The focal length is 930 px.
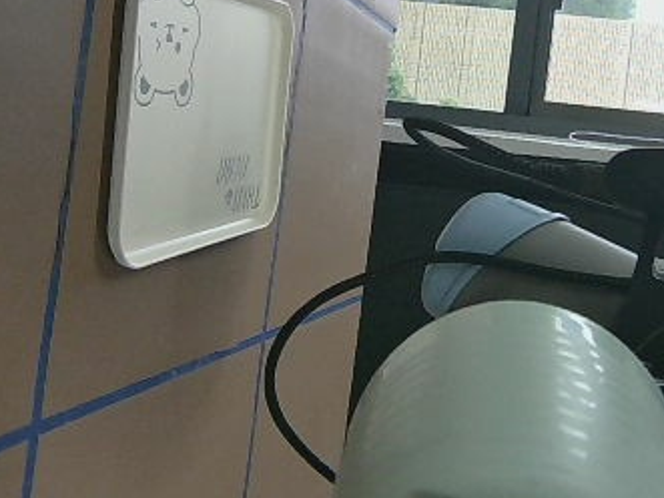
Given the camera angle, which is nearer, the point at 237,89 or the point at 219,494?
the point at 237,89

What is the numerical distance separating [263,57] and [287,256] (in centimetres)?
24.4

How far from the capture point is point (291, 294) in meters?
1.079

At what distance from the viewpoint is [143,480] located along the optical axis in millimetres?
794

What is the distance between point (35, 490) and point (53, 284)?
0.135 meters

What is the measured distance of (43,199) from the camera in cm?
59.9

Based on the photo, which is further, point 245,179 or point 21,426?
point 245,179

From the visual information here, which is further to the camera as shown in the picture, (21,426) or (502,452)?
(21,426)

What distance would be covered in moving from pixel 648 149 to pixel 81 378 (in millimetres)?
474

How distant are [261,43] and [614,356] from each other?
2.479ft

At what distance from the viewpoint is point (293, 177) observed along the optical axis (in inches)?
40.54

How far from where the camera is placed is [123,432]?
29.39 inches

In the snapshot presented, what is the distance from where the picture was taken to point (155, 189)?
2.400ft

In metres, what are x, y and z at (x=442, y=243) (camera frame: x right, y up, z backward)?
(0.054, 0.002, -0.455)

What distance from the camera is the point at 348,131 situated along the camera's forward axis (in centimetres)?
119.4

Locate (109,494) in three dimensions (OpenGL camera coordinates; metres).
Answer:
(-0.164, -0.182, -0.741)

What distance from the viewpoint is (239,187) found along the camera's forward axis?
2.902 feet
